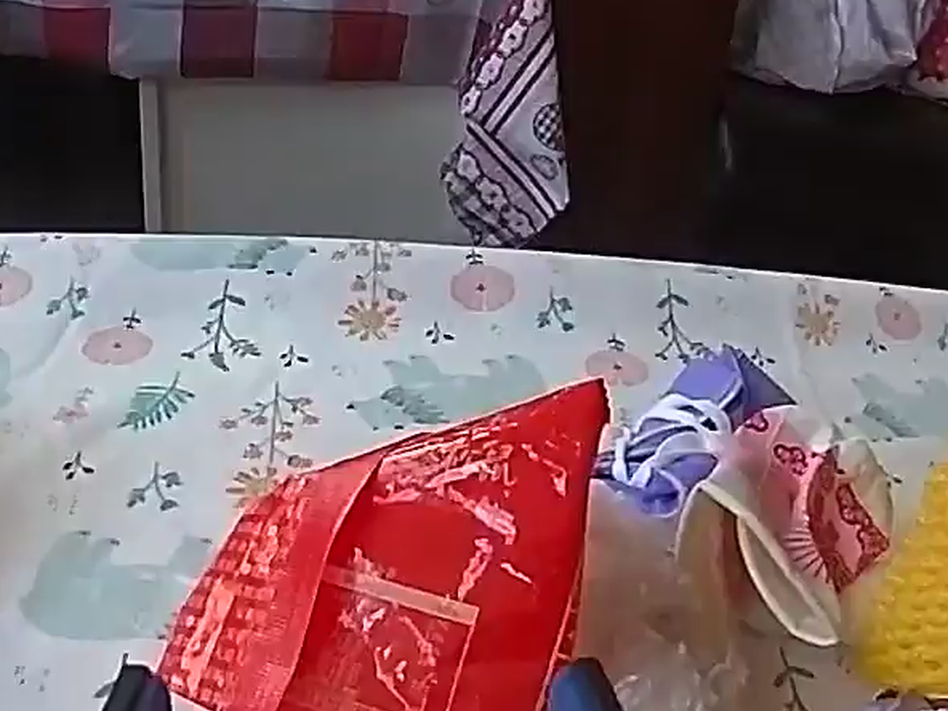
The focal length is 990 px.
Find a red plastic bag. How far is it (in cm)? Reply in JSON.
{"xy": [386, 614], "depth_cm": 19.3}
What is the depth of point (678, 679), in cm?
18.9
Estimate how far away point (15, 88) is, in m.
1.475
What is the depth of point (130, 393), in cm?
31.5
